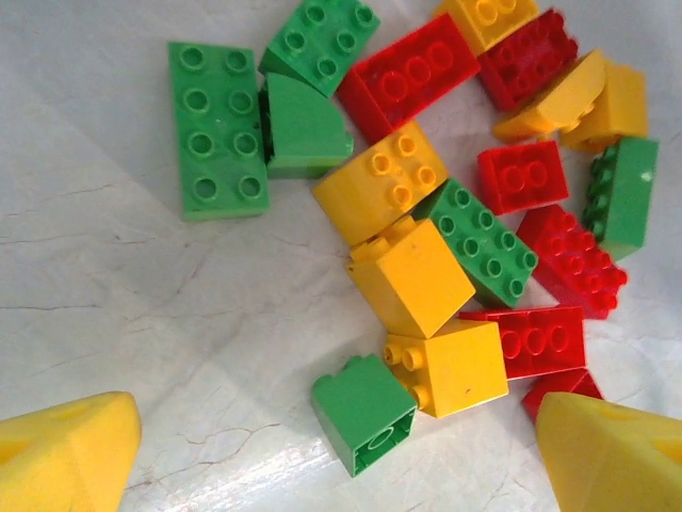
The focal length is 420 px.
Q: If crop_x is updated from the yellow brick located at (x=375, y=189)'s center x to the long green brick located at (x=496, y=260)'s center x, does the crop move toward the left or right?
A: right
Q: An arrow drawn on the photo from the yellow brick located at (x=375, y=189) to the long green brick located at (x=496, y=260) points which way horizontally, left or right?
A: right
